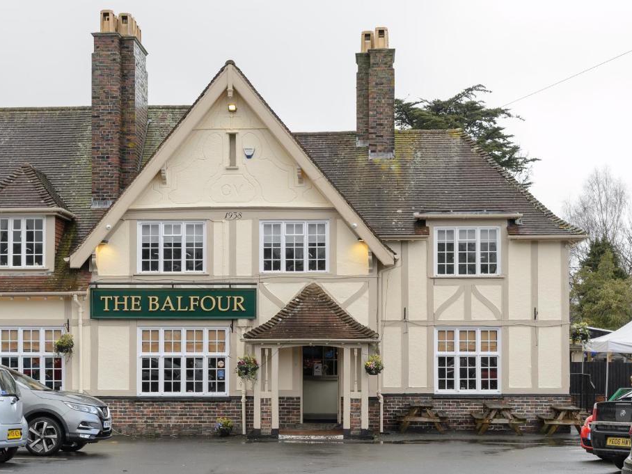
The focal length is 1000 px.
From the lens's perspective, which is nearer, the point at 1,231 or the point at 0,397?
the point at 0,397

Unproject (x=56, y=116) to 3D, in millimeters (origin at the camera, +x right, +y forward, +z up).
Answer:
(-7281, 28083, 3382)

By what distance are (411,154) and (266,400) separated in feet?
26.8

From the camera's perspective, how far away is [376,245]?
2333 centimetres

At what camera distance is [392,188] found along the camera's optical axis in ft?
85.4

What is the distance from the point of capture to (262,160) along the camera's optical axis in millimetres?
23892

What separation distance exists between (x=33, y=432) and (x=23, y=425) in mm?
2144

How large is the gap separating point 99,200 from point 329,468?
440 inches

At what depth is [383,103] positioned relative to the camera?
1043 inches

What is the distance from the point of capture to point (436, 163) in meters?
26.6

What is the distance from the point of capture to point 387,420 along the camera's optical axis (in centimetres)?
2459

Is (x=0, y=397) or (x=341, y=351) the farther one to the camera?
(x=341, y=351)

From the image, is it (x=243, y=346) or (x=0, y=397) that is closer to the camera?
(x=0, y=397)

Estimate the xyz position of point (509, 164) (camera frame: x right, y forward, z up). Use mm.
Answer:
(9409, 48996, 3527)

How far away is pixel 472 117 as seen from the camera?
47972 millimetres

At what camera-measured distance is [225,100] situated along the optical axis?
23.9 meters

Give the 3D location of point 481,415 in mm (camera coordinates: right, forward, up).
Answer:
(3998, 24317, -4327)

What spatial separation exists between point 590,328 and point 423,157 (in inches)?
578

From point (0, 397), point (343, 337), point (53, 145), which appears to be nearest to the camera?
point (0, 397)

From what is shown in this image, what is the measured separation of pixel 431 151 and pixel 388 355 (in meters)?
5.85

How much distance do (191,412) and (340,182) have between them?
7.13 metres

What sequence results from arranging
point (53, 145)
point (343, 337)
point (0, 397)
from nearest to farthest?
point (0, 397)
point (343, 337)
point (53, 145)

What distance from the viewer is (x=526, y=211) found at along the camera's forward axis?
992 inches
